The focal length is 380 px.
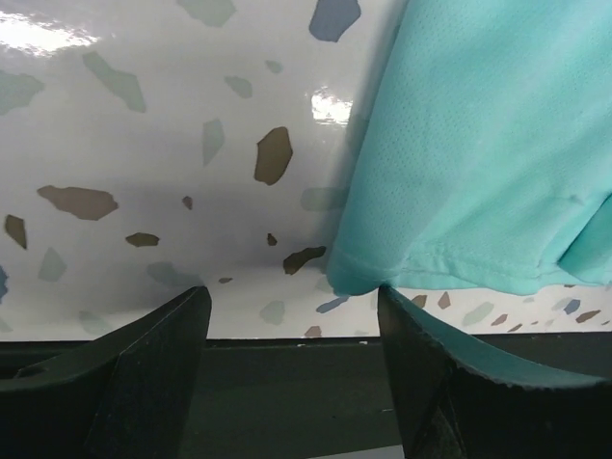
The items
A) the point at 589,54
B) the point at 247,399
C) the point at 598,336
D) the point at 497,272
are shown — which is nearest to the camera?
the point at 589,54

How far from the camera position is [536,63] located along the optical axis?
0.392ft

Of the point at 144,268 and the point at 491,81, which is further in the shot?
the point at 144,268

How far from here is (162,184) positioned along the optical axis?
120 millimetres

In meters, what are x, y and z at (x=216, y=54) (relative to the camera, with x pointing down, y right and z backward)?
(-0.048, -0.025, -0.103)

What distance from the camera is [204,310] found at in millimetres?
141

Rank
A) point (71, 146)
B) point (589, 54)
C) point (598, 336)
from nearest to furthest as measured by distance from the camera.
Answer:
point (71, 146)
point (589, 54)
point (598, 336)

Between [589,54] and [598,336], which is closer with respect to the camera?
[589,54]

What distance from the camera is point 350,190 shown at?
140 mm

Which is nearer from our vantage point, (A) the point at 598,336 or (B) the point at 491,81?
(B) the point at 491,81

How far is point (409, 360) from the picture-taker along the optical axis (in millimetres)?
101

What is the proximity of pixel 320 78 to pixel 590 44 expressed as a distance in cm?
9.5

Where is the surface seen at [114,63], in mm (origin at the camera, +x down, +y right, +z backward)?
(-43, -50, -98)

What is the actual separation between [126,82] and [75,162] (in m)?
0.029

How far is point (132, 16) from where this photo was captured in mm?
93

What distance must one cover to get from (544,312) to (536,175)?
124mm

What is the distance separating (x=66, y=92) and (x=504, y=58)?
0.413ft

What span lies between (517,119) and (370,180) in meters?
0.061

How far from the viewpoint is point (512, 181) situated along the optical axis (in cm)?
15.2

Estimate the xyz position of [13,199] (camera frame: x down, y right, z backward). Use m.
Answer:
(-0.009, -0.086, -0.111)

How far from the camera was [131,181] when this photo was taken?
0.384 feet

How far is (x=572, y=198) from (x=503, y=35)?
0.267ft

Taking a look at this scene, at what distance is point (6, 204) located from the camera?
0.365 feet
